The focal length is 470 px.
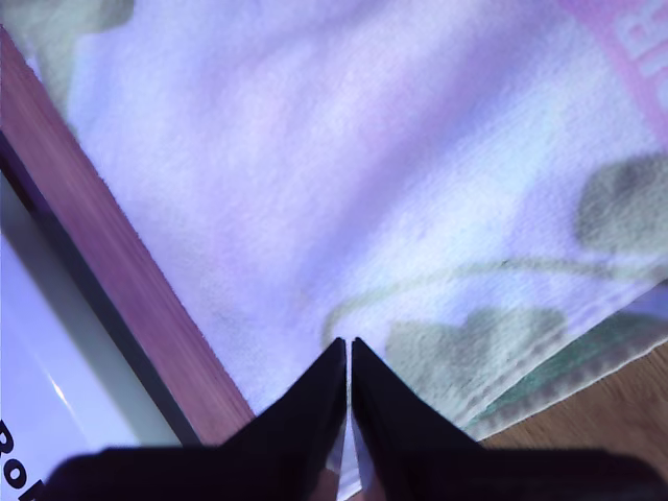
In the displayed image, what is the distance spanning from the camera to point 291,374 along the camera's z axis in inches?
7.13

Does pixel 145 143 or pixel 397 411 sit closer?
pixel 397 411

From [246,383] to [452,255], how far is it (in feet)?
0.322

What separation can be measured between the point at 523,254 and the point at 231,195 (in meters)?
0.106

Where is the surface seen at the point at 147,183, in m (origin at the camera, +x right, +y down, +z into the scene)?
(-0.078, -0.028, 0.192)

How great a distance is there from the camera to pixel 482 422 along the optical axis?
15.7cm

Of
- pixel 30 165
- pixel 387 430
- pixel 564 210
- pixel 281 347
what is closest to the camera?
pixel 387 430

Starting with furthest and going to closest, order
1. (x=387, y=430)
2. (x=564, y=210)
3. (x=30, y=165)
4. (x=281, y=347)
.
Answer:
(x=30, y=165)
(x=281, y=347)
(x=564, y=210)
(x=387, y=430)

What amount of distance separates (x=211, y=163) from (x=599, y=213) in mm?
134

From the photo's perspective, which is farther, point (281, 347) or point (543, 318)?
point (281, 347)

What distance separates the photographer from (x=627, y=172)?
0.446 ft

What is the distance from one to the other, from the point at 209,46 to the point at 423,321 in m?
0.128

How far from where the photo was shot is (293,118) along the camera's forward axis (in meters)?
0.167

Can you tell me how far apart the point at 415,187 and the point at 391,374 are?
6.9cm

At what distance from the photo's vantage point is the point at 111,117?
7.64 inches

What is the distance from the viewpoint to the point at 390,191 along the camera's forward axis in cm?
15.7

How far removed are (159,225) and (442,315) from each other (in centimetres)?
11.9

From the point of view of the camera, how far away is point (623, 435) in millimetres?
145

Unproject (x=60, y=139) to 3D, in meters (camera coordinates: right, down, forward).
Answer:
(-0.126, -0.051, 0.212)

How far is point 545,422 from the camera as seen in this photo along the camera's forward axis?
0.153 meters

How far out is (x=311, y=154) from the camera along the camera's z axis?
167 millimetres

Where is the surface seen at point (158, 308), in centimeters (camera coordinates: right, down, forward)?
(-7.9, 2.4, 20.4)

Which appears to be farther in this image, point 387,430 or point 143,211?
point 143,211
